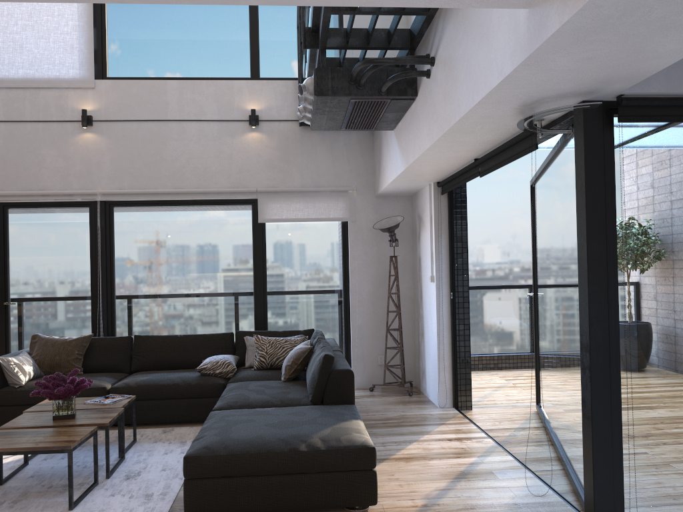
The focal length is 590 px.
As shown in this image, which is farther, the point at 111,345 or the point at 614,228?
the point at 111,345

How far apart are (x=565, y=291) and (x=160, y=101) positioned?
4.54 meters

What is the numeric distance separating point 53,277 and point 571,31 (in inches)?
224

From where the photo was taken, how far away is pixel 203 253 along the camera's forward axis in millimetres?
6270

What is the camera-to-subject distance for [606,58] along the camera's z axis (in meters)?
2.25

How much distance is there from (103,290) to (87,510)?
3.31 metres

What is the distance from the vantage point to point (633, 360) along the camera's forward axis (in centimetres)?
286

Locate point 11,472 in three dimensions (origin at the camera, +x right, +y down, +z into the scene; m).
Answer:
(-2.15, 1.35, 3.84)

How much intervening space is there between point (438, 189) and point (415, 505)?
9.89 ft

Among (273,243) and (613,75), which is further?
(273,243)

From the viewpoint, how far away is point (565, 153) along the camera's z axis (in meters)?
3.50

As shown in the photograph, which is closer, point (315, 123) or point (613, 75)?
point (613, 75)

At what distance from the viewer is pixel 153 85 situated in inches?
243

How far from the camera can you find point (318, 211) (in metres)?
6.28

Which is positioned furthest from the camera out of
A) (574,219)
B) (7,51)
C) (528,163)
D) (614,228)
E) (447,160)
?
(528,163)

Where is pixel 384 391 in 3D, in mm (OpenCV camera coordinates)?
(446, 1313, 6134)

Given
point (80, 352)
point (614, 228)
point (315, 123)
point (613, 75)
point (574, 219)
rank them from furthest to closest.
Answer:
point (80, 352) → point (315, 123) → point (574, 219) → point (614, 228) → point (613, 75)

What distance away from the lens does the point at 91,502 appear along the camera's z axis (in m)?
3.30

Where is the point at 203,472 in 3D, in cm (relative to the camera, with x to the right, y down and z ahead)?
(-70, 105, 301)

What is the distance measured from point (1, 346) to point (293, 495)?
4437mm

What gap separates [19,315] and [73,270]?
709mm

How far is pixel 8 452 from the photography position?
10.4 ft

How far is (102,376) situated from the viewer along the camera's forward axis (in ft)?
17.4
